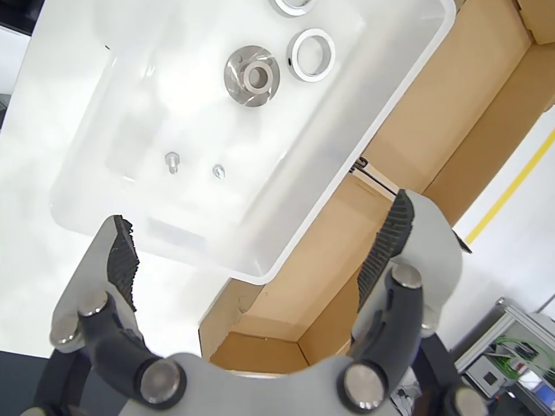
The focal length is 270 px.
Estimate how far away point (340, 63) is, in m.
0.289
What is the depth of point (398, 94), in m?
0.222
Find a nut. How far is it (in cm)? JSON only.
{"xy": [217, 169], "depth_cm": 30.1}
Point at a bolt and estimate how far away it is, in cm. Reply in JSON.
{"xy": [173, 160], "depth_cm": 28.2}
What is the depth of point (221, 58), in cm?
25.5
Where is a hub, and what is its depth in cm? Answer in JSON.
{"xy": [251, 75], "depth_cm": 25.5}
